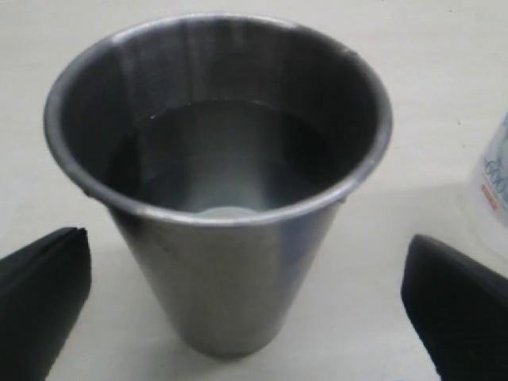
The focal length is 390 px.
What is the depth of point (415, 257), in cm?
11.4
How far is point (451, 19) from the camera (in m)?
0.40
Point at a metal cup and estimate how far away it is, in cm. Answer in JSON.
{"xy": [225, 237], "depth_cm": 8.4}
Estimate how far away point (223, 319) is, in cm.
13.4
